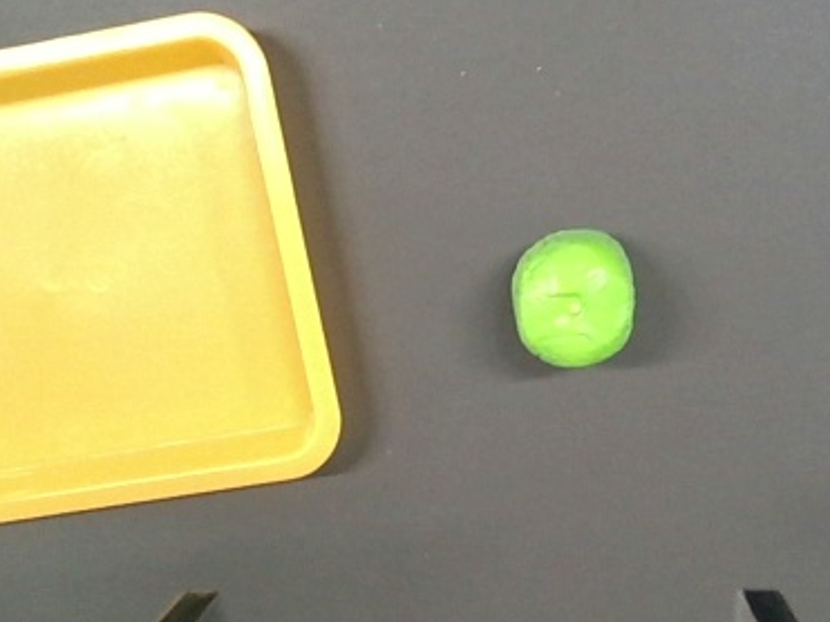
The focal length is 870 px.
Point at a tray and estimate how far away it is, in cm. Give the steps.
Pixel: (61, 303)
Edges: (10, 50), (79, 508)
Apparent size = √((79 − 10)² + (508 − 50)²) = 463 px
Real size ≈ 26.7 cm
Depth = focal length × real size / apparent size = 870 × 26.7 / 463 = 50.2 cm
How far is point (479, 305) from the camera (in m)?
0.512
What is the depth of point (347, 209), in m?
0.506
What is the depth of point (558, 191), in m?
0.500
